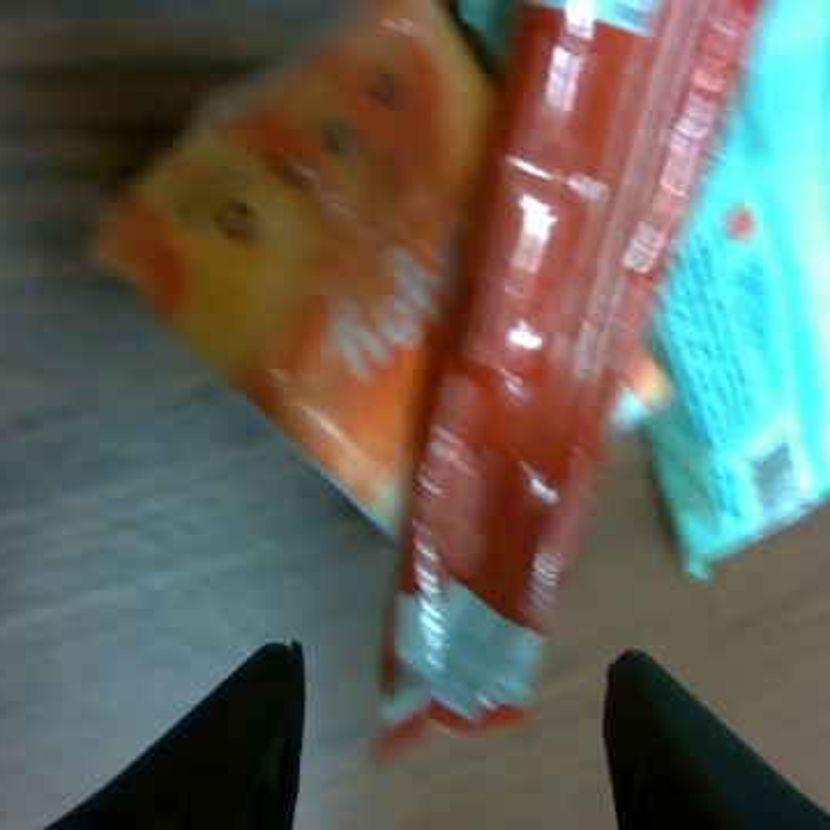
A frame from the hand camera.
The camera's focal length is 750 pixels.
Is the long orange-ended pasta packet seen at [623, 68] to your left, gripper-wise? Nope.
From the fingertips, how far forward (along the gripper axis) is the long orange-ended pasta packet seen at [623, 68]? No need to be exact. Roughly 1 inch.
